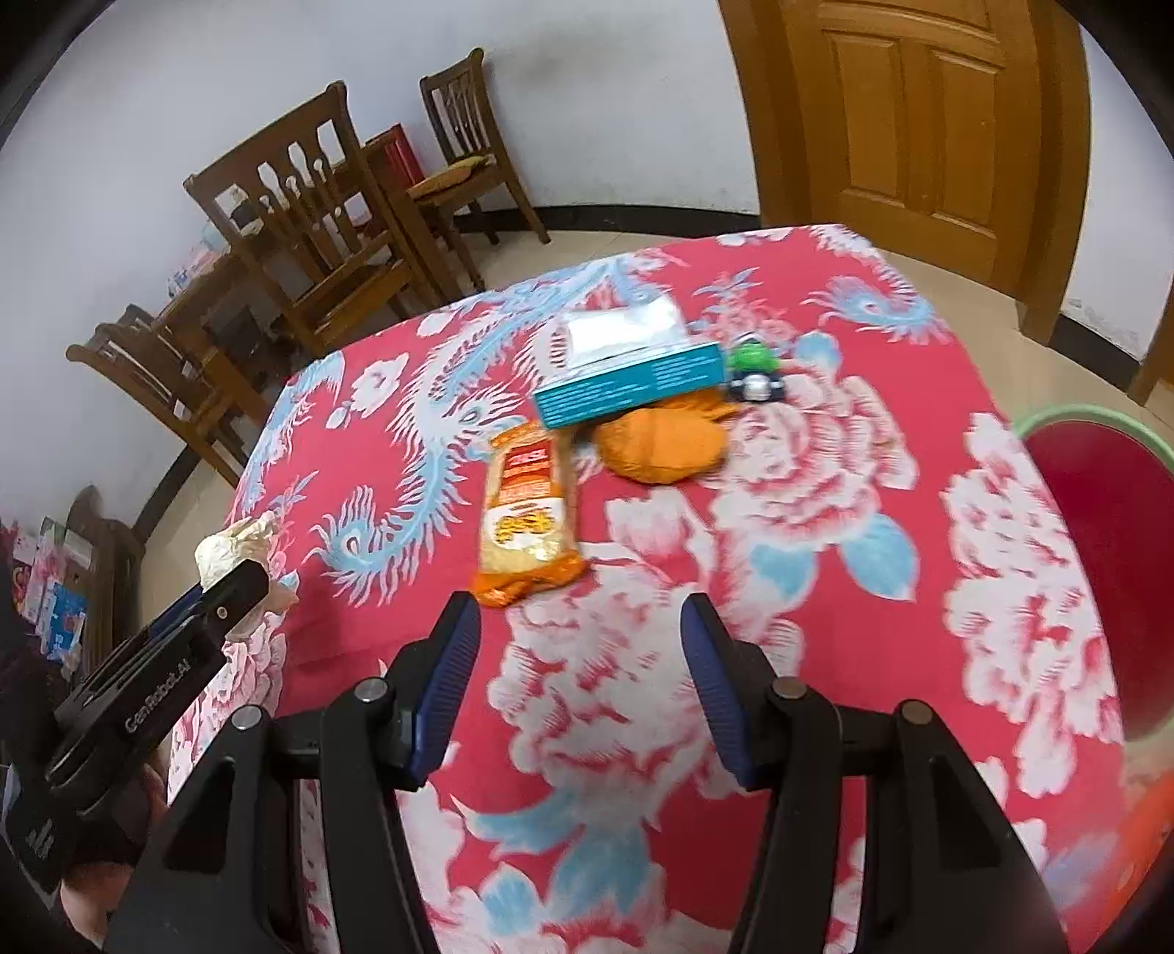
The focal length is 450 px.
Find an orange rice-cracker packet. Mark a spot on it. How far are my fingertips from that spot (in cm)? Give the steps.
Where the fingertips would meet: pixel (587, 611), depth: about 12.9 cm
Orange rice-cracker packet: pixel (527, 521), depth: about 18.8 cm
Forward = object depth - fingertip depth = 18.8 - 12.9 = 5.9 cm
Right of the fingertips: about -2.4 cm
Down from the fingertips: about -2.2 cm
Straight-line distance = sqrt(forward^2 + right^2 + down^2) = sqrt(5.9^2 + (-2.4)^2 + (-2.2)^2) = 6.7 cm
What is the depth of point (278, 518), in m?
0.286
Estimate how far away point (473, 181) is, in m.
1.340
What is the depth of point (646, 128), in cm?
112.8
